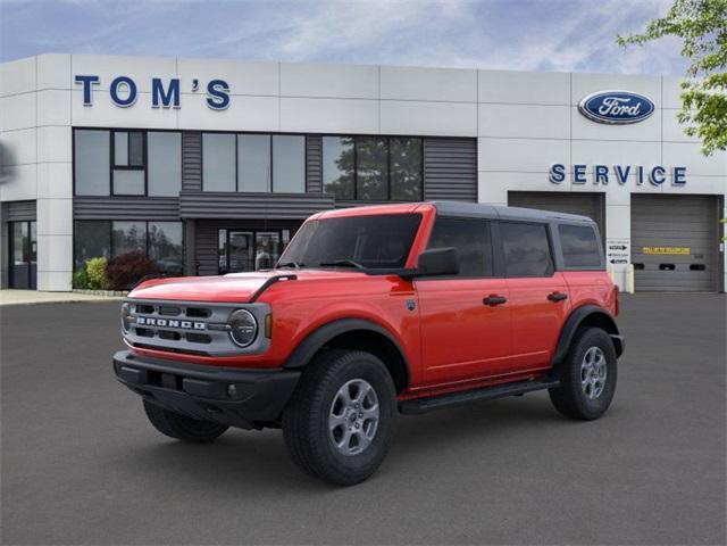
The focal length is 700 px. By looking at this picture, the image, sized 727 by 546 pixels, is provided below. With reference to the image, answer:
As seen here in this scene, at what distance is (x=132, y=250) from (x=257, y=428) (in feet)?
75.1

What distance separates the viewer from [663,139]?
1139 inches

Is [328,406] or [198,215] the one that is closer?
[328,406]

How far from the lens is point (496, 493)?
4.34m

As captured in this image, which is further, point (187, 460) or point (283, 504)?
point (187, 460)

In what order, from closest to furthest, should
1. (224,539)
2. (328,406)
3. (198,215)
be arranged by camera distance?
(224,539) < (328,406) < (198,215)

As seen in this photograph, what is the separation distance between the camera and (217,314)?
4383mm

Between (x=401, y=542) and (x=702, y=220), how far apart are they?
30.1 m

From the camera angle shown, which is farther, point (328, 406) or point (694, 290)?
point (694, 290)

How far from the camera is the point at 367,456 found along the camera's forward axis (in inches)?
181

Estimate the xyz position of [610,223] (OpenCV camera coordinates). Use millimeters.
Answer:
(10030, -2006, 28516)

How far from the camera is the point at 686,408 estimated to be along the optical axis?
685cm

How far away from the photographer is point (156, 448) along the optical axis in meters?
5.47

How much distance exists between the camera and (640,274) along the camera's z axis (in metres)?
29.3

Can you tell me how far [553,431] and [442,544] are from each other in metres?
2.69

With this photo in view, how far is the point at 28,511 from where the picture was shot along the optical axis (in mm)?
4098

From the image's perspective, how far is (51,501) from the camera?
427cm

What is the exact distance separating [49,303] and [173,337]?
18916 mm

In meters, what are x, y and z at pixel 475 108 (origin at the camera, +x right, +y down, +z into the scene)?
(4.39, -6.44, 27.56)

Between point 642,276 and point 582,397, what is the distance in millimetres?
25105

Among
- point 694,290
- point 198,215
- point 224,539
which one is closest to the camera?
point 224,539

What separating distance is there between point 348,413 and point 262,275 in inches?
47.7

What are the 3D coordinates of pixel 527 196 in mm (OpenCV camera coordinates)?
(6682, -3121, 28594)
